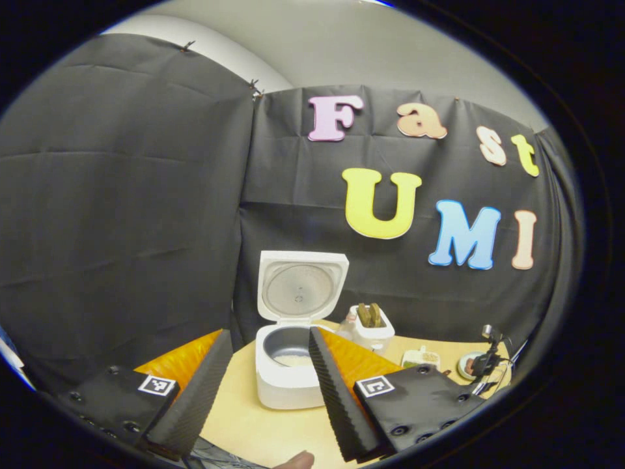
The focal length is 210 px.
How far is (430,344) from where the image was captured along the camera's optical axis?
71.0cm

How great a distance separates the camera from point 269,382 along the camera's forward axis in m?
0.328

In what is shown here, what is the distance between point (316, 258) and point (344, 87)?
1.126 meters

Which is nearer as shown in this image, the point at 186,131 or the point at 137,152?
the point at 137,152

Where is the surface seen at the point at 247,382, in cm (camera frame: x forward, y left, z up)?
(45.9, 16.9, -51.4)

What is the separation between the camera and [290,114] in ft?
3.387

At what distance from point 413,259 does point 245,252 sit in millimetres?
854

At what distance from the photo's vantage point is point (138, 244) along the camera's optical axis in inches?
21.51

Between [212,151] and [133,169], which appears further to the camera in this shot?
[212,151]

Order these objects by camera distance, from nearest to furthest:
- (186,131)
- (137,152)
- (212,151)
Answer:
(137,152) < (186,131) < (212,151)

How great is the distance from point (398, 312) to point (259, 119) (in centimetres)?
145.2

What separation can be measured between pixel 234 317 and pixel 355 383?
4.110 feet

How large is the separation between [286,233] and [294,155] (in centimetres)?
46.8

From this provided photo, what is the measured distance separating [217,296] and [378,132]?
1.250 m

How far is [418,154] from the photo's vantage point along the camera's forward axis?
0.808 m

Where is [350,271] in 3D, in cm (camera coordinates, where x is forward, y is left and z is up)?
(93.9, -18.0, -19.0)

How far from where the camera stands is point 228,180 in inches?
38.18

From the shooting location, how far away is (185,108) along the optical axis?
2.062ft

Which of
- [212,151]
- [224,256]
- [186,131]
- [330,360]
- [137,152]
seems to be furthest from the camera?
[224,256]

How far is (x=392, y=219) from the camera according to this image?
862mm

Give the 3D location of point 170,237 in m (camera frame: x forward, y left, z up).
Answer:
(0.684, 0.556, -0.011)

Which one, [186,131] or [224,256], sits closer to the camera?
[186,131]

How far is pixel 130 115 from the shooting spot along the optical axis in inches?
15.52
